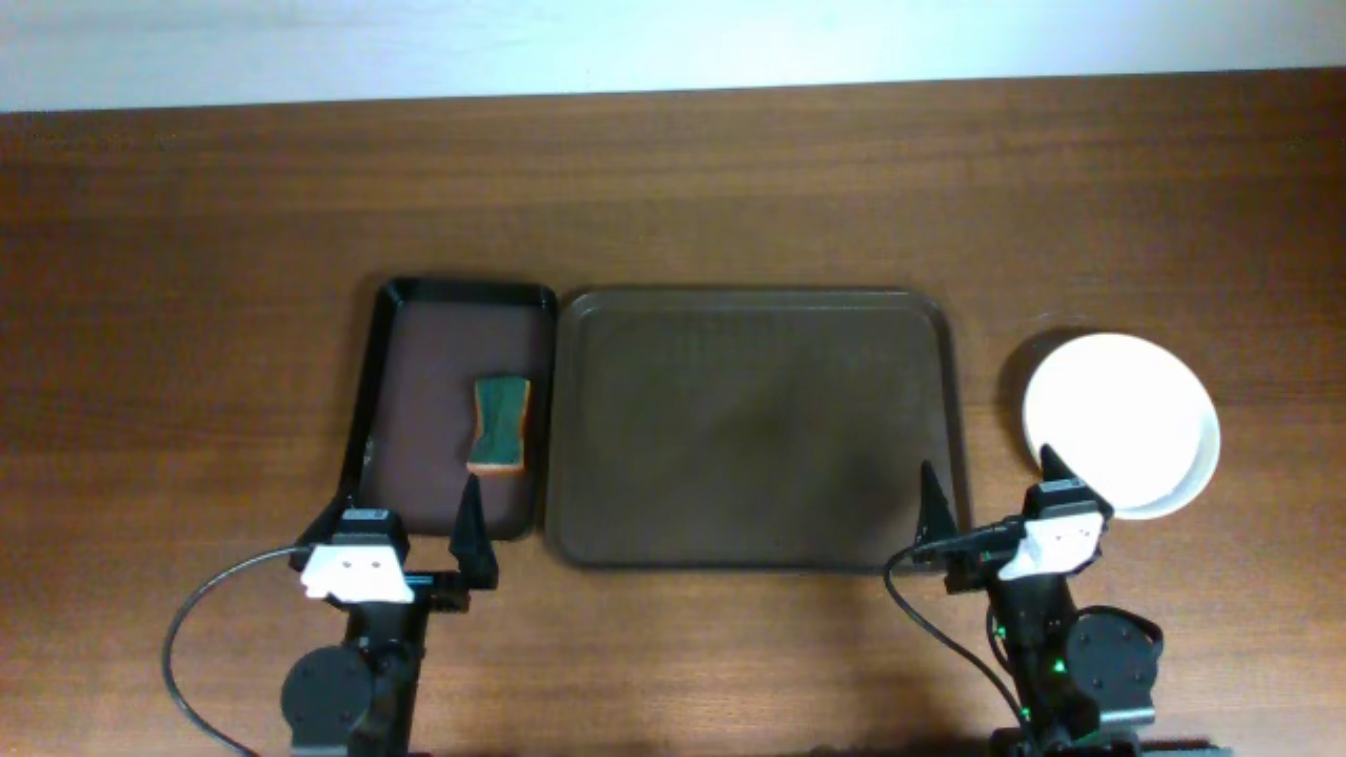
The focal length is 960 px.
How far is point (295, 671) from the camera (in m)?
0.603
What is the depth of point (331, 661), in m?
0.605
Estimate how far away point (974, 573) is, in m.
0.703
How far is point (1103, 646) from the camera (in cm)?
60.1
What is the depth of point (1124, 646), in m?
0.601
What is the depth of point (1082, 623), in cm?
60.8
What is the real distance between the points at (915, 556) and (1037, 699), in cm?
13.5
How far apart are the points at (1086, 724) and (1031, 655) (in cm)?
7.6
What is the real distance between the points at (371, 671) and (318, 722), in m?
0.041
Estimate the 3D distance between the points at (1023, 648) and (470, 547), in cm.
40.3
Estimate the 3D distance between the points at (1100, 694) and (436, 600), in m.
0.460
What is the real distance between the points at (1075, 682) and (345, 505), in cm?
54.9
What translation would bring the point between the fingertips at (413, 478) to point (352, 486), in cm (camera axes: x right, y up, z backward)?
-4.9, -0.7, 0.1
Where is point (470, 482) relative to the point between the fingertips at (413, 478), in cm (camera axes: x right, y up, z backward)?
4.9, -0.1, 1.8
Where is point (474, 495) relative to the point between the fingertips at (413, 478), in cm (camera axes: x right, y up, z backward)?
5.2, -1.2, 1.5
